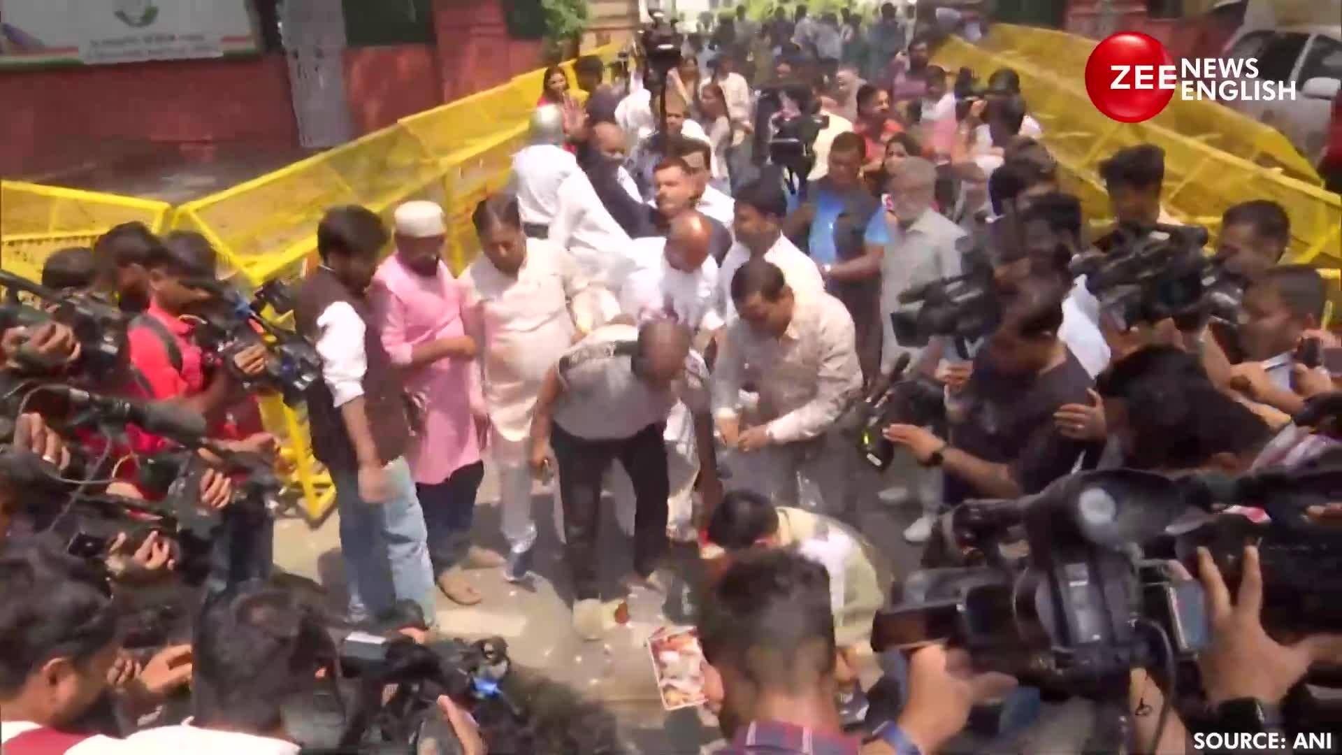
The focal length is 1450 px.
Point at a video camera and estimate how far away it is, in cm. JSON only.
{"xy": [1161, 278], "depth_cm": 490.7}
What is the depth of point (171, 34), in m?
5.210
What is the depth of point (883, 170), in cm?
569.9
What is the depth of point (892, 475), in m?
5.621
